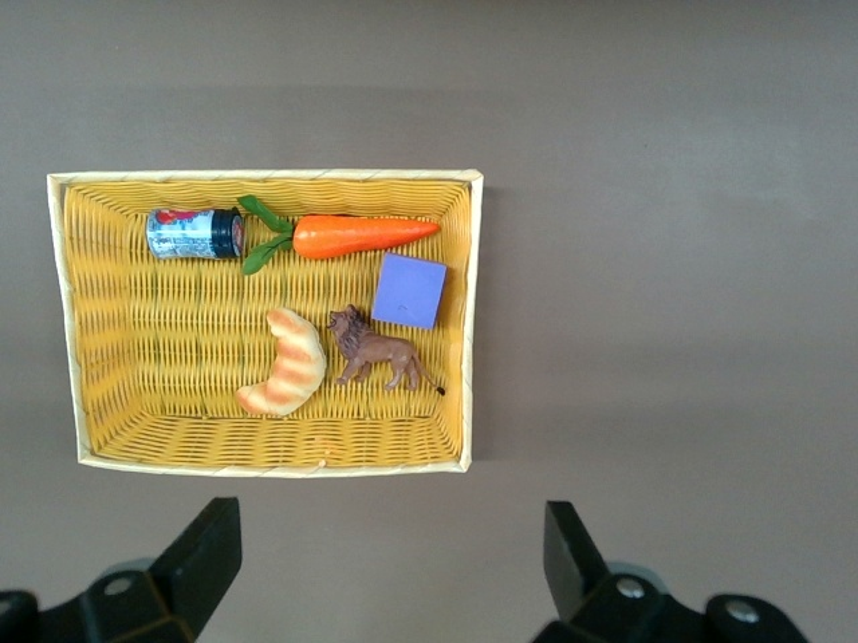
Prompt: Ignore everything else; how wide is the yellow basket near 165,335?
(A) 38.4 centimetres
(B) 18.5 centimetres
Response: (A) 38.4 centimetres

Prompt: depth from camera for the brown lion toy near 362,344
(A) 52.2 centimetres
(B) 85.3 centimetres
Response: (A) 52.2 centimetres

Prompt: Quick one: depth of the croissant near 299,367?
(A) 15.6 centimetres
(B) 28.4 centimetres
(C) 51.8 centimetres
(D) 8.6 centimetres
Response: (C) 51.8 centimetres

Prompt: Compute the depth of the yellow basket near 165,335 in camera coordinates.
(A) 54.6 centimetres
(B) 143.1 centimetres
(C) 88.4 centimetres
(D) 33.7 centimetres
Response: (A) 54.6 centimetres

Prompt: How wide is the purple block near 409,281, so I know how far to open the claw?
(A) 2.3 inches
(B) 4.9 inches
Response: (A) 2.3 inches

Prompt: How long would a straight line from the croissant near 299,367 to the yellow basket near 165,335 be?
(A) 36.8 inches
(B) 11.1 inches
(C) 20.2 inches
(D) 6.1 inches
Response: (D) 6.1 inches

